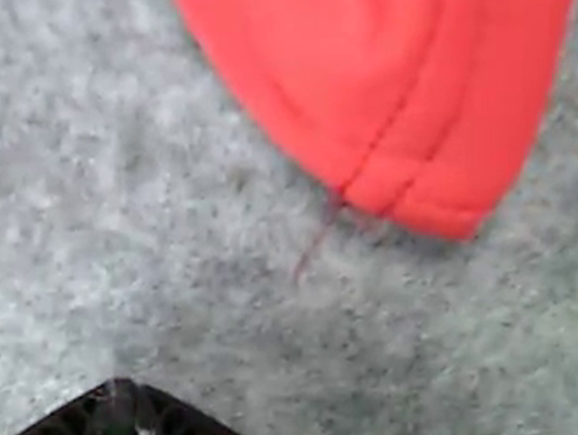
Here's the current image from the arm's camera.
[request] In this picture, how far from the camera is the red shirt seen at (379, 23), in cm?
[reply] 8.9 cm.
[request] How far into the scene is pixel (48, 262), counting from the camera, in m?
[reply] Somewhere near 0.111 m.
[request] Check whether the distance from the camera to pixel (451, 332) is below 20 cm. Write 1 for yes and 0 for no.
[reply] 1
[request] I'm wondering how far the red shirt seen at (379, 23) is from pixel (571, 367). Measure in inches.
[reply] About 2.6 in.
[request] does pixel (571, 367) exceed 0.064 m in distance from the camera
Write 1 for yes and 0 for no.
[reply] 1
